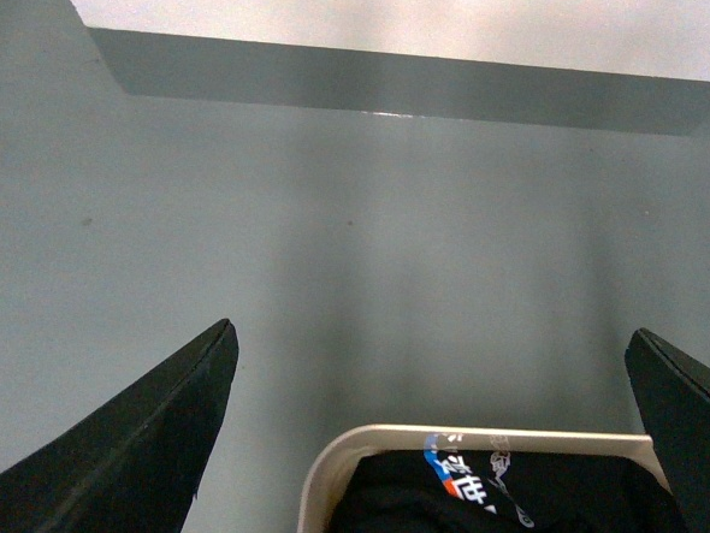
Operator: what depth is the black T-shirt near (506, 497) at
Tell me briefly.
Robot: Depth: 44.3 centimetres.
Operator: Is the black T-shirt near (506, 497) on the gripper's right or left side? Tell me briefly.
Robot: The answer is right.
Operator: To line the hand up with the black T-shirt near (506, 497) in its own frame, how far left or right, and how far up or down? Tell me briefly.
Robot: It's 10.3 centimetres right and 35.3 centimetres down.
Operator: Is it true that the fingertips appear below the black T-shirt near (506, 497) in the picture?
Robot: No.
